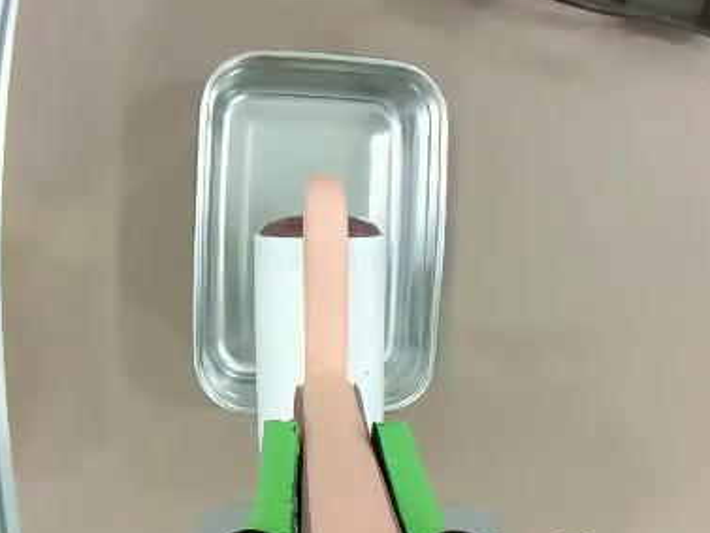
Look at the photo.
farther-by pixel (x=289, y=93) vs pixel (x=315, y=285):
20.7cm
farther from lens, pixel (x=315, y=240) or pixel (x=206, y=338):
pixel (x=206, y=338)
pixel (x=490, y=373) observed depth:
42.5cm
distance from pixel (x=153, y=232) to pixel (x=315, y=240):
22.7cm
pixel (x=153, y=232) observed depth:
38.0cm
